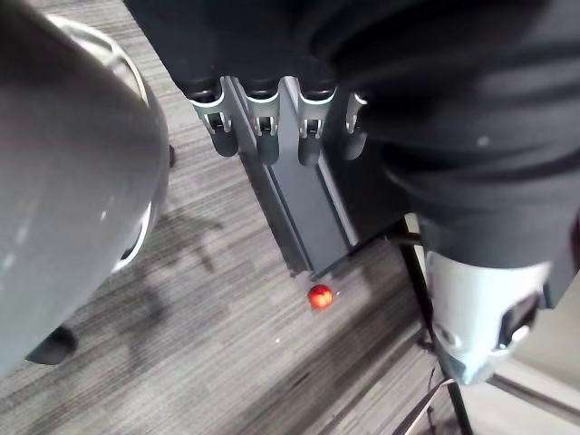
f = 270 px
I need to know which is nearer the camera, the point at (276,49) or the point at (295,242). -> The point at (276,49).
From this vantage point, how far off is the point at (71,18), in cm? Roughly is fine. -> 50 centimeters.
For this image, determine the depth of the point at (304,355). In cm, please. Roughly is fine. -> 70 centimeters.
Do you think the point at (76,187) or the point at (102,349) is closer to the camera? -> The point at (76,187).
